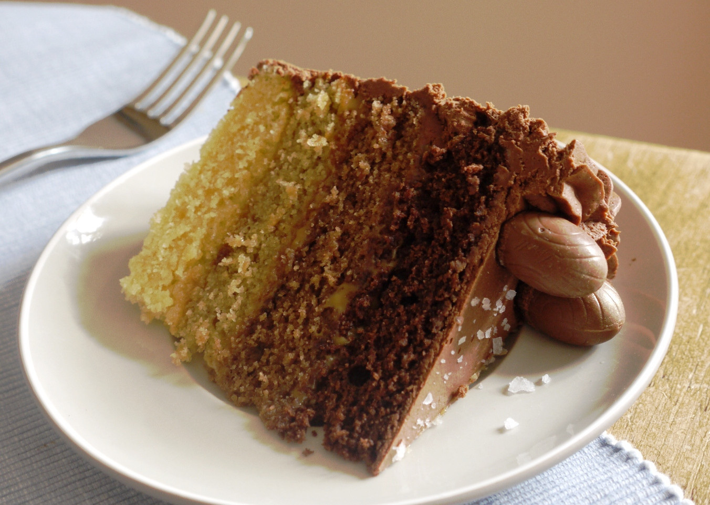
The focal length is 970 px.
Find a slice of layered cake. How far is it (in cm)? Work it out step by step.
Location: (348, 252)
Opposite edges: (178, 340), (579, 145)
Size in the image = √((579 - 178)² + (340 - 145)²) = 446 px
True size ≈ 11.5 cm
Distance = focal length × true size / size in the image = 970 × 11.5 / 446 = 25.0 cm
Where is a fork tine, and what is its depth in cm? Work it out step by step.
Location: (214, 79)
Opposite edges: (166, 125), (250, 26)
Size in the image = √((250 - 166)² + (125 - 26)²) = 130 px
True size ≈ 4.8 cm
Distance = focal length × true size / size in the image = 970 × 4.8 / 130 = 35.8 cm
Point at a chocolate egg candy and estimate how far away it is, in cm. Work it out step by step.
Location: (552, 254)
Opposite edges: (500, 232), (605, 279)
Size in the image = √((605 - 500)² + (279 - 232)²) = 115 px
True size ≈ 2.7 cm
Distance = focal length × true size / size in the image = 970 × 2.7 / 115 = 22.8 cm
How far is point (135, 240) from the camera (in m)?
0.28
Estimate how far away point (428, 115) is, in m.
0.25
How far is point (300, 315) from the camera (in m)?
0.25
